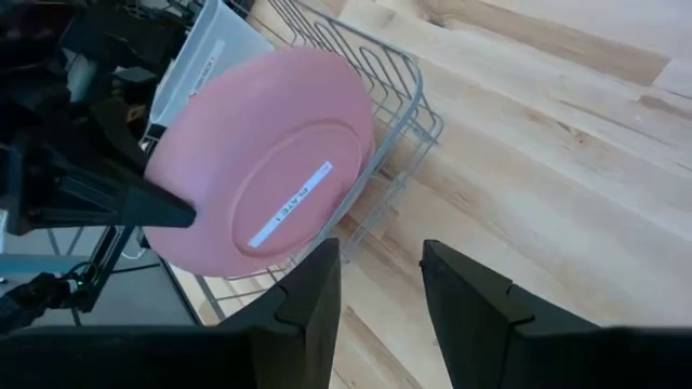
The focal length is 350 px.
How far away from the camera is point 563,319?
0.201ft

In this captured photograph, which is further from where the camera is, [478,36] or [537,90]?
[478,36]

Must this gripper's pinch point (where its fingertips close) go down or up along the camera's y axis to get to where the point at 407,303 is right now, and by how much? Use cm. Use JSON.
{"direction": "down", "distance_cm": 10.4}

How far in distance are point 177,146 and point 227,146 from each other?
0.085 feet

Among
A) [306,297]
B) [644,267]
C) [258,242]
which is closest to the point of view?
[306,297]

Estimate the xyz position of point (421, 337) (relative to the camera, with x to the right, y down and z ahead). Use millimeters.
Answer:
(77, 157, 390)

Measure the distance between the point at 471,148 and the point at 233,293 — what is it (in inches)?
16.84

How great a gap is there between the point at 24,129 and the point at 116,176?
0.040m

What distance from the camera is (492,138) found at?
1.269ft

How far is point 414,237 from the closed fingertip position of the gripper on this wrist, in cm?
31.4

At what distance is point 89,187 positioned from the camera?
6.96 inches

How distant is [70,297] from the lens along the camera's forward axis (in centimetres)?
78.2

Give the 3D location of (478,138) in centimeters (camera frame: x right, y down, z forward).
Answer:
(14.2, -6.6, 39.5)

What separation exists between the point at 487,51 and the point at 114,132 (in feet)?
1.263

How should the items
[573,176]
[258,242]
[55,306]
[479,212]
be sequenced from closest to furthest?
[258,242], [573,176], [479,212], [55,306]

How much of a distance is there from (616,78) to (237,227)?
14.52 inches

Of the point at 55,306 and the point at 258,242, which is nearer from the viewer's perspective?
the point at 258,242

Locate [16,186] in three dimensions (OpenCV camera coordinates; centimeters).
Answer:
(-15.5, -0.5, 16.1)

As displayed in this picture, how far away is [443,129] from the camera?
16.52 inches

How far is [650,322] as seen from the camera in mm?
288

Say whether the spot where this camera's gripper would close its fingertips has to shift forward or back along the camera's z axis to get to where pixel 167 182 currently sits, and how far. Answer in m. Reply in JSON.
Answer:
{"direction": "forward", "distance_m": 0.082}

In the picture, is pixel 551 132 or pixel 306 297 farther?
pixel 551 132

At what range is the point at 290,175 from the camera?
236mm

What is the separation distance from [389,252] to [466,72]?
0.234 meters

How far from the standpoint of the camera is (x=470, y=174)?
1.286ft

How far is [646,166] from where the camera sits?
0.308 metres

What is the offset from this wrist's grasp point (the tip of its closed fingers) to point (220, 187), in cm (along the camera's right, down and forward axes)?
(-8.7, -2.4, 9.2)
